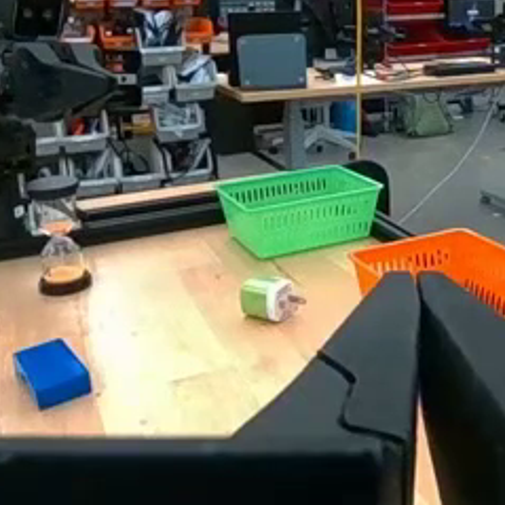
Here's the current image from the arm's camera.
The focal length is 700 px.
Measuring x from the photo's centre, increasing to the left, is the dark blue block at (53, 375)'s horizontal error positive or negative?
Positive
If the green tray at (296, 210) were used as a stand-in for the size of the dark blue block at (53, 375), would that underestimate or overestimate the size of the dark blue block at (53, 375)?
Overestimate
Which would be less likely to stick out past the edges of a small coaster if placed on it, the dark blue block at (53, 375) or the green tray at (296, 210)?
The dark blue block
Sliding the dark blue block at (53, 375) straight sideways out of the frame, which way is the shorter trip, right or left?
Left
